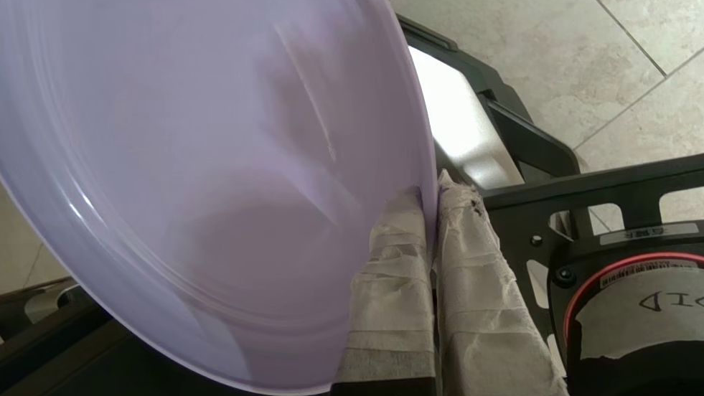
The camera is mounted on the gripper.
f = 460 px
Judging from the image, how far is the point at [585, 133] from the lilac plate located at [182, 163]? It comes to 58.5 cm.
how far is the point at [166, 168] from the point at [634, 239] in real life About 20.7 cm.
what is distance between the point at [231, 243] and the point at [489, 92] That's roughly 33.1 cm.
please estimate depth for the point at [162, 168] 20.3 cm from the camera.
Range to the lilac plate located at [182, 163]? The camera is 20.0 cm from the lilac plate located at [182, 163].
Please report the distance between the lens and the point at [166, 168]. Roughly 20.2 cm from the viewpoint.
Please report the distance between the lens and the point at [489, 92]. Depth: 44.6 cm.
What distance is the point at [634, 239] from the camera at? Estimated at 19.4 cm.
